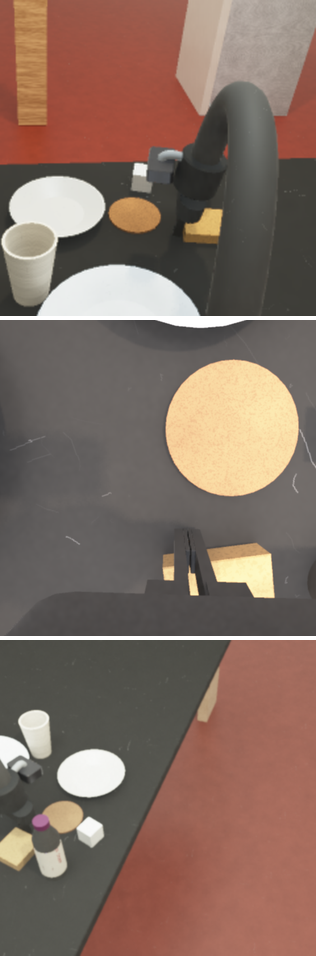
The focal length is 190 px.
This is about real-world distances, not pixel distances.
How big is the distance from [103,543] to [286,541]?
0.448 feet

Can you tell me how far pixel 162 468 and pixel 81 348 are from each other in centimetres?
9.9

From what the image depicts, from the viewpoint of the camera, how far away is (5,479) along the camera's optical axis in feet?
0.463

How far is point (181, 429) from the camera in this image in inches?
5.12

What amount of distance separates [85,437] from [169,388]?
0.069m

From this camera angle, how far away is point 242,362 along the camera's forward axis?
12.7 centimetres

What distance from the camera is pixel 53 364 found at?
13.8 cm

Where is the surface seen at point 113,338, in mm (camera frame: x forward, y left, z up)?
(135, 30, 95)

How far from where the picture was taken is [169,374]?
0.439 feet

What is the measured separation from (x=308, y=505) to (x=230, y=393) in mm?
100

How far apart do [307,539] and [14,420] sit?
229mm

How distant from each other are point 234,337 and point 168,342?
0.046 m

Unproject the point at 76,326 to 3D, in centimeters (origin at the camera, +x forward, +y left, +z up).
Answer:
(13.6, 5.5, 10.3)

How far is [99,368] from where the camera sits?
0.447 ft

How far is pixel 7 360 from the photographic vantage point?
0.139 meters

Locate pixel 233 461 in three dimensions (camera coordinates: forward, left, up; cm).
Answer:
(12.9, -5.3, 1.2)

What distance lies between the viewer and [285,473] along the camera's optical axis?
131 mm

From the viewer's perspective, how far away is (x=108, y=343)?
136 millimetres
